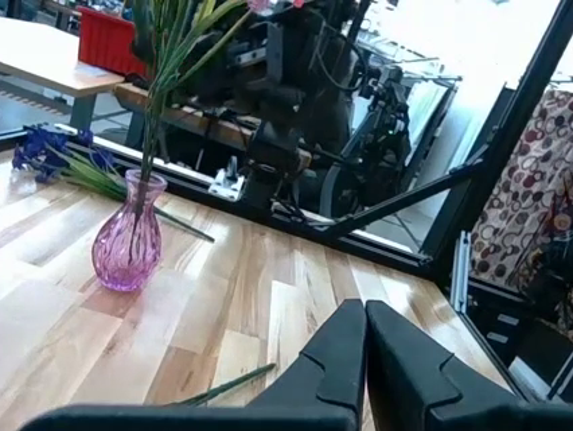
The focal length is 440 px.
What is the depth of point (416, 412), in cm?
6.5
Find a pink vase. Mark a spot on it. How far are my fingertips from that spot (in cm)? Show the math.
Where the fingertips would meet: pixel (368, 322), depth ≈ 11.0 cm
Pink vase: pixel (127, 247), depth ≈ 40.4 cm
Ahead = object depth − fingertip depth = 40.4 − 11.0 = 29.4 cm
Right of the fingertips ≈ -19.7 cm
Down from the fingertips ≈ -1.8 cm
Straight-line distance = √(ahead² + right² + down²) = √(29.4² + (-19.7)² + (-1.8)²) = 35.4 cm
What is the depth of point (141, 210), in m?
0.407
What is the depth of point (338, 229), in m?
0.803
